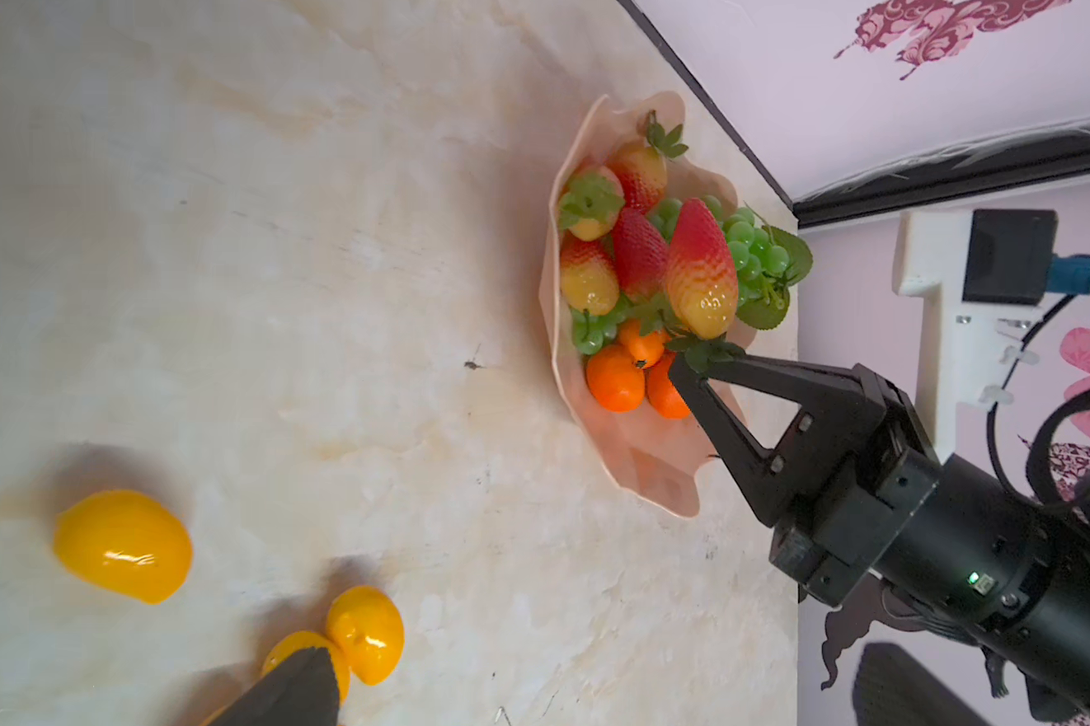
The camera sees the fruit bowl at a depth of 37.9 cm.
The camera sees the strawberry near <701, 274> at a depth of 23.6 cm.
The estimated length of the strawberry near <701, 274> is 5.6 cm.
